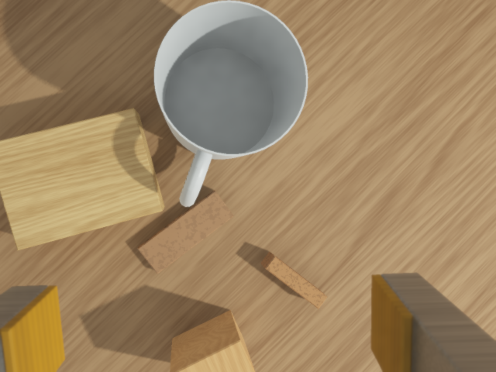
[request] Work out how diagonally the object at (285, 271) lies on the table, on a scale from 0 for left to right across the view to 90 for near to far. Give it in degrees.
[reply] approximately 38 degrees
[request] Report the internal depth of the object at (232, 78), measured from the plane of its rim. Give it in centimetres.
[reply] approximately 9.6 cm
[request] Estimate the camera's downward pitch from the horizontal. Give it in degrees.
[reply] approximately 82 degrees
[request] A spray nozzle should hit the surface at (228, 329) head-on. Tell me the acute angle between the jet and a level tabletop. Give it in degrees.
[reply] approximately 0 degrees
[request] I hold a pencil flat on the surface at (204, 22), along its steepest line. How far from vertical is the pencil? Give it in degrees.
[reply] approximately 0 degrees
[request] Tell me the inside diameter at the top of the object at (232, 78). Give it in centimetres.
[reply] approximately 8.5 cm
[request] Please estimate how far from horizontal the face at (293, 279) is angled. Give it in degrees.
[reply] approximately 0 degrees
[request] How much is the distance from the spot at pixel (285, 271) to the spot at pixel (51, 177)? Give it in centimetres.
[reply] approximately 18.0 cm
